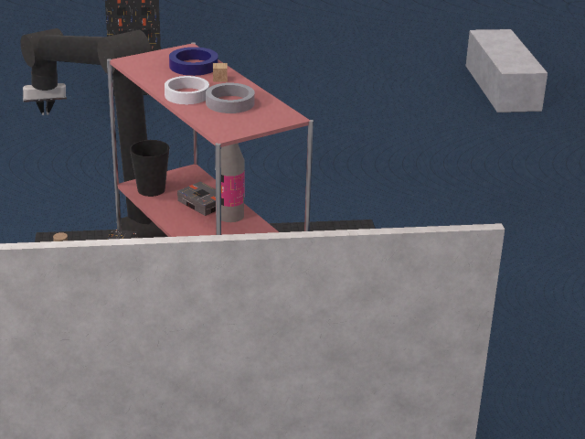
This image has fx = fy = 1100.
<question>How far does point x=236, y=137 lie from the point of view of this shot? A rough figure will do. Reply in plain English.</question>
<answer>Depth: 2.1 m.</answer>
<question>the depth at point x=114, y=61? A rough figure will do. Reply in plain English.</question>
<answer>2.4 m from the camera.</answer>
<question>is the camera less than 1 m away from the cup located at x=150, y=165
True or false?</question>
<answer>false</answer>
<question>What depth would a depth sensor at the camera report for the bottle located at x=232, y=184? A rough figure will do. Reply in plain English.</question>
<answer>Somewhere near 2.4 m.</answer>
